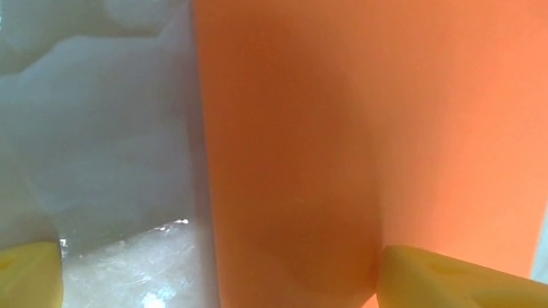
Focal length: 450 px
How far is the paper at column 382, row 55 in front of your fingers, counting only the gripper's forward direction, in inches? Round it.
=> 1 inch.
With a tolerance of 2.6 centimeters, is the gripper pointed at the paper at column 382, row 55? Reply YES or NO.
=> NO.
